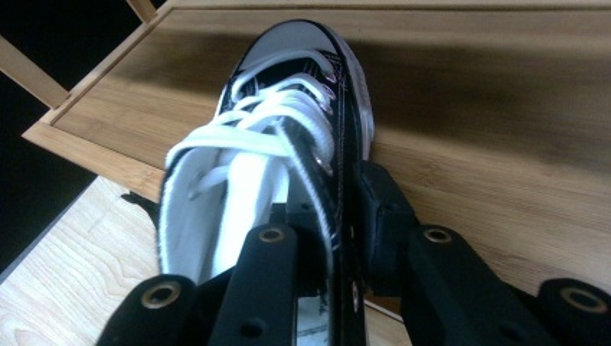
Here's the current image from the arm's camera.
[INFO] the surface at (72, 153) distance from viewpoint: 257mm.
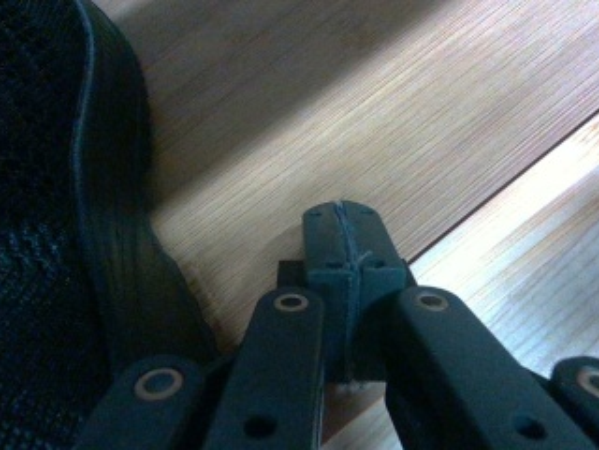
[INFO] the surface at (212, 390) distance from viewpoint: 60mm.
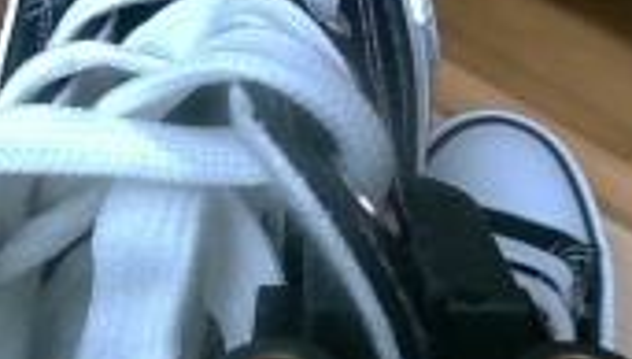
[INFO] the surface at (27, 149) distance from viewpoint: 91mm.
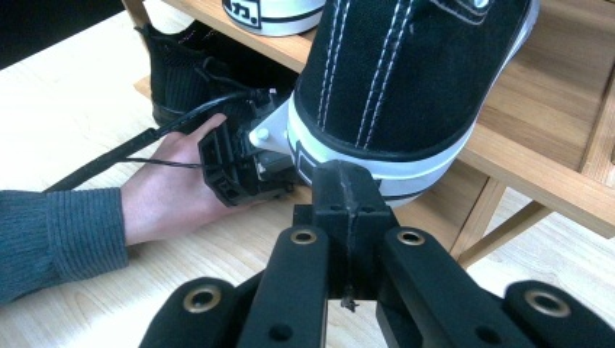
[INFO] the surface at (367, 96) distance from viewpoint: 118mm.
